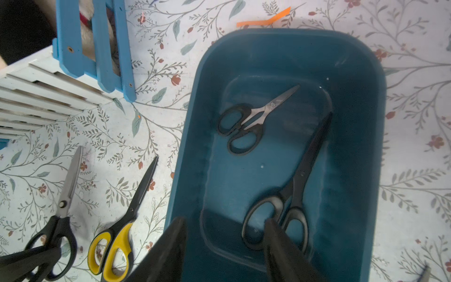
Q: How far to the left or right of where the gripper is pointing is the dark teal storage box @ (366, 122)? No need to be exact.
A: It's 0.13 meters right.
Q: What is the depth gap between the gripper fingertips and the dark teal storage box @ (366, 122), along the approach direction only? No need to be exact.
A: Approx. 0.07 meters.
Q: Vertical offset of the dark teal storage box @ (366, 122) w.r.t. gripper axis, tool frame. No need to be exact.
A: It's 0.04 meters up.
